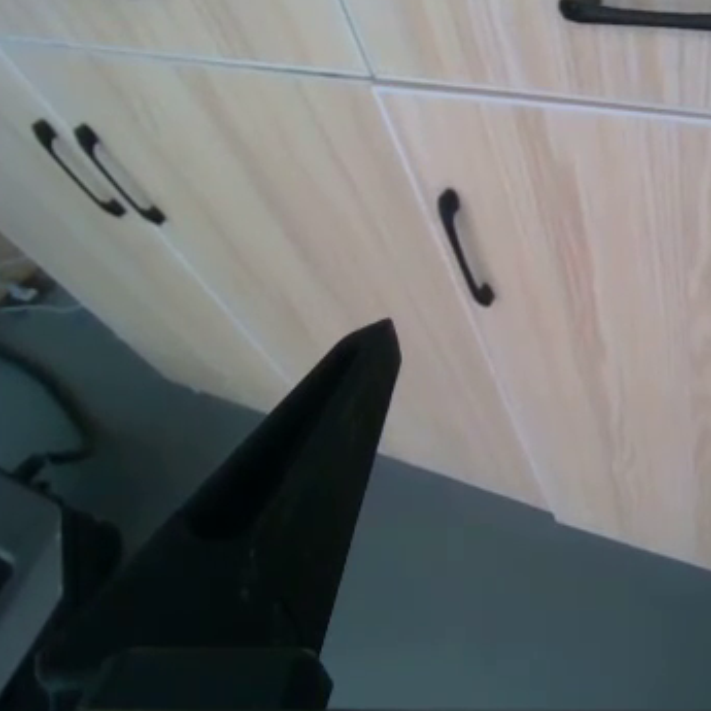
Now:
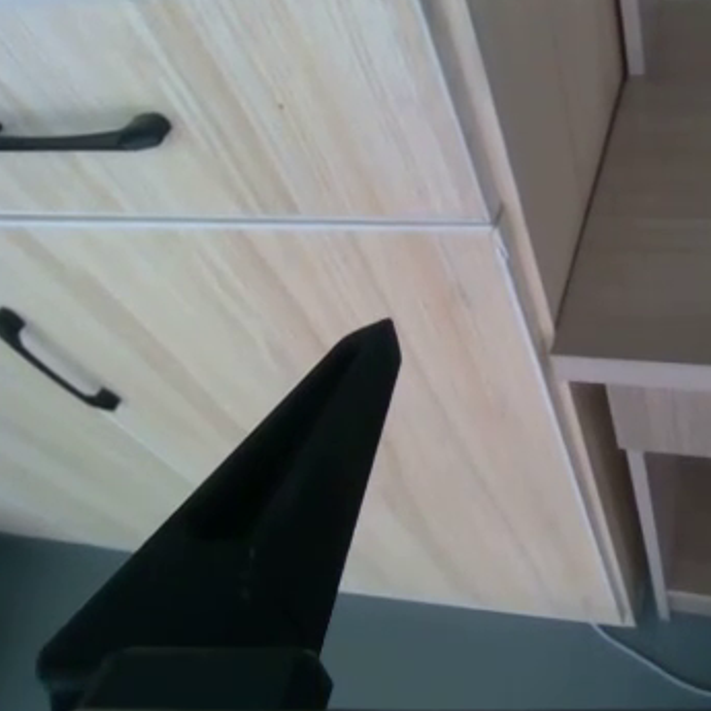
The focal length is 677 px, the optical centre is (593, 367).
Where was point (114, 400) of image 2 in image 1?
[490, 296]
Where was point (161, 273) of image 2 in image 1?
[654, 172]
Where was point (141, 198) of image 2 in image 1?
[694, 90]
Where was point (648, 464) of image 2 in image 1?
out of view
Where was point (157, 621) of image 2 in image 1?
on the gripper
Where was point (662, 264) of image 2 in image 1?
out of view
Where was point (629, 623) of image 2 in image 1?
out of view
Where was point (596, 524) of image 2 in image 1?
out of view
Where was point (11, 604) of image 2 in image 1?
hidden
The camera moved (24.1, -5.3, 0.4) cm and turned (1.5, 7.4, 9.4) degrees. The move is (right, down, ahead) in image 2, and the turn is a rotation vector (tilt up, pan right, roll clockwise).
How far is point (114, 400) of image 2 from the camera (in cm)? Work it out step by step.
Same point in image 1: (490, 296)
Lens distortion: small
With the camera's turn undone = (490, 296) rotated by (-1.5, -7.4, -9.4) degrees = (390, 338)
Shift in x = 390 - 114 = 276 px
Pixels from centre = 390 - 593 = -203 px
Depth = (focal length * move right - pixels from centre * move ahead) / shift = (677 * 24.1 - (-203) * 0.4) / 276 = (16315.7 - (-81.2)) / 276 = 16396.9 / 276 = 59.4 cm
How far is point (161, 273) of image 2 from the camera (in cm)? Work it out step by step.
Same point in image 1: (654, 172)
Lens distortion: small
With the camera's turn undone = (654, 172) rotated by (-1.5, -7.4, -9.4) degrees = (536, 191)
Shift in x = 536 - 161 = 375 px
Pixels from centre = 536 - 593 = -57 px
Depth = (focal length * move right - pixels from centre * move ahead) / shift = (677 * 24.1 - (-57) * 0.4) / 375 = (16315.7 - (-22.8)) / 375 = 16338.5 / 375 = 43.6 cm
